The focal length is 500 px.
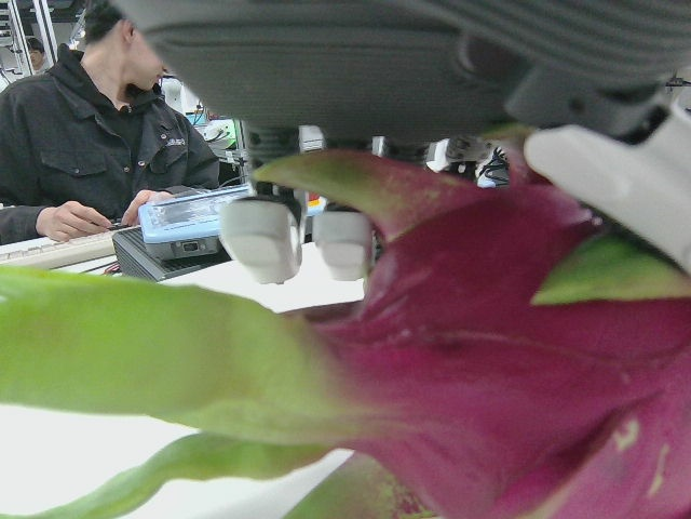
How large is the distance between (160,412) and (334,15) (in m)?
0.066

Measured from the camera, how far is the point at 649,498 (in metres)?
0.086

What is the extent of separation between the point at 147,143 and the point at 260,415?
3.653ft

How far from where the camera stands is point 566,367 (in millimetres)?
85

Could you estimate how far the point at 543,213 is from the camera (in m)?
0.095

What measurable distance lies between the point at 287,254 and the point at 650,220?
3.25 inches

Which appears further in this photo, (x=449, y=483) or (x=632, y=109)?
(x=449, y=483)

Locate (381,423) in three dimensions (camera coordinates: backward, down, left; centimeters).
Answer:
(-9.1, 3.0, -0.6)

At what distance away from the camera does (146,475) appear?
11.9 centimetres

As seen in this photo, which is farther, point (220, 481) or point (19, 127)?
point (19, 127)

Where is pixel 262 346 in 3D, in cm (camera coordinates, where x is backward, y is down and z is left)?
(-8.6, 1.5, 1.5)

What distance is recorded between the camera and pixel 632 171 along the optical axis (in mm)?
73

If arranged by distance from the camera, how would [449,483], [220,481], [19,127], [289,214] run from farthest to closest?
[19,127], [220,481], [289,214], [449,483]

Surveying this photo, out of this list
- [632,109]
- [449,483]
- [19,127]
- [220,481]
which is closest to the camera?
[632,109]

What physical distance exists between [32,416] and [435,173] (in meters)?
0.240

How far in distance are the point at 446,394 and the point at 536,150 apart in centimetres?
4.4

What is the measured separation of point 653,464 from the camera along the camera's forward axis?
0.276 feet

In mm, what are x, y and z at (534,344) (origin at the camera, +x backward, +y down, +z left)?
(-87, 15, -33)

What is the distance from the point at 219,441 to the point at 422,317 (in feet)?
0.184

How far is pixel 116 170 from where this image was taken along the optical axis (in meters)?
1.051

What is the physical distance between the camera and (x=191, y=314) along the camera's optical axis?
82 millimetres

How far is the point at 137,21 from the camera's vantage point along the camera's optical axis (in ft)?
0.255

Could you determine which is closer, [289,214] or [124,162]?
[289,214]
